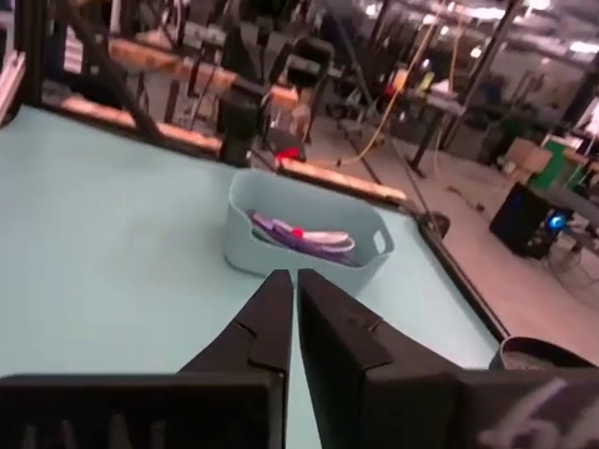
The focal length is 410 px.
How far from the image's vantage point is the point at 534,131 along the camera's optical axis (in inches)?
187.27

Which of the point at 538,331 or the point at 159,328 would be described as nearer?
the point at 159,328

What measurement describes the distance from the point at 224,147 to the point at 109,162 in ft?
0.655

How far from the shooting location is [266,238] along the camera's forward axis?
0.500 meters

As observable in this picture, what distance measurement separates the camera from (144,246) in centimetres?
44.1

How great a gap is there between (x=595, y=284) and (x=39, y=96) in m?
3.573

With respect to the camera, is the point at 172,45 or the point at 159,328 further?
the point at 172,45

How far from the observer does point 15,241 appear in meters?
0.376

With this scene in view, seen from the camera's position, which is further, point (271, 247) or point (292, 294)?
point (271, 247)

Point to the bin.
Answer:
(306, 250)

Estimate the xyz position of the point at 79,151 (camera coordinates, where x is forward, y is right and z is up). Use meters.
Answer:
(0.576, -0.329, 0.109)

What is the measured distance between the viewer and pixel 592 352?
7.473 feet

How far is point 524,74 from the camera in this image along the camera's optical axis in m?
4.520

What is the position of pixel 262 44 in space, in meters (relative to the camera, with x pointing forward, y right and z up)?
(0.429, -0.040, 0.193)

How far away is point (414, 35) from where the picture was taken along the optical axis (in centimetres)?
414.5

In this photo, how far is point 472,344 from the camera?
0.496 m

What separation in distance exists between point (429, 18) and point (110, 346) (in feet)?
15.067

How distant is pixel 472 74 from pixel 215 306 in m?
4.756
